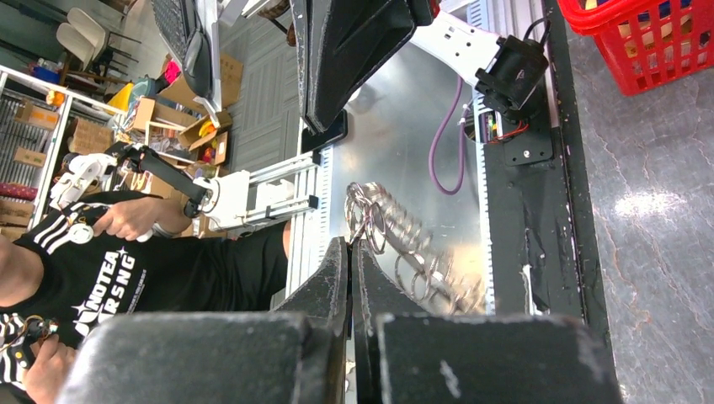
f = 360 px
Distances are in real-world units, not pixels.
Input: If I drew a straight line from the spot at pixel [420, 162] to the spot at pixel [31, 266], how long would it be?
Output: 848 mm.
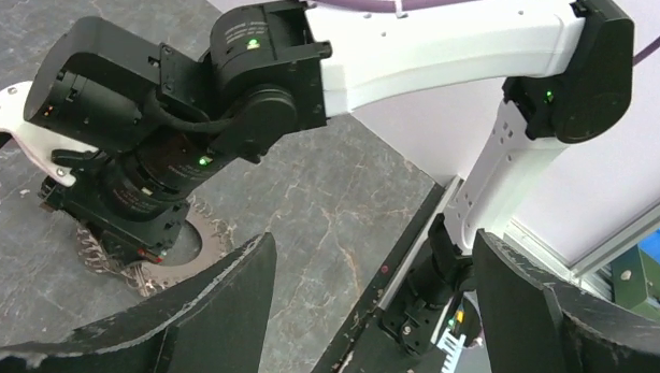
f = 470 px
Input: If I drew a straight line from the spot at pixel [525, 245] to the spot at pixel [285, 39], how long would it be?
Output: 701 mm.
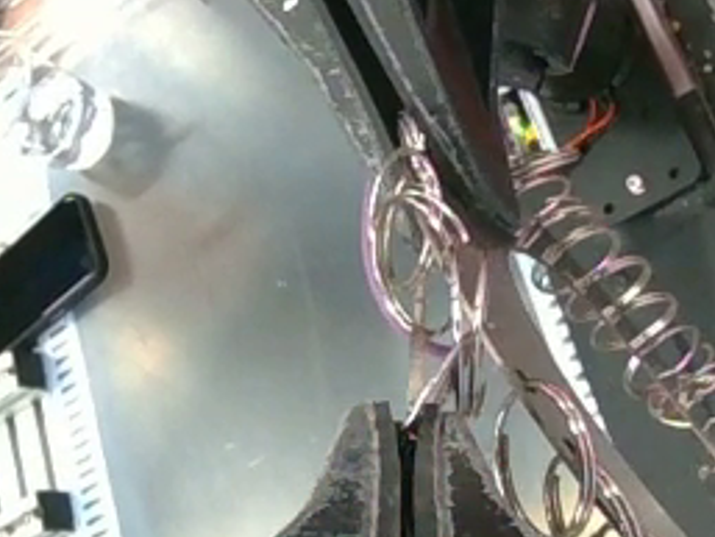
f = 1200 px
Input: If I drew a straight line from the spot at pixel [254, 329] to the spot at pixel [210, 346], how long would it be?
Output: 38 mm.
